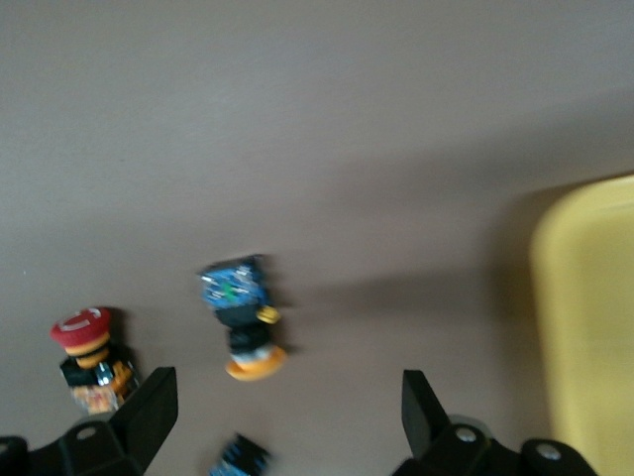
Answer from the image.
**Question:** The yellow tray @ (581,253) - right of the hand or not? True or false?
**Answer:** True

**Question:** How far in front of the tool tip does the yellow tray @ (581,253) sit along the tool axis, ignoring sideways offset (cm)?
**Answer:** About 6.7 cm, forward only.

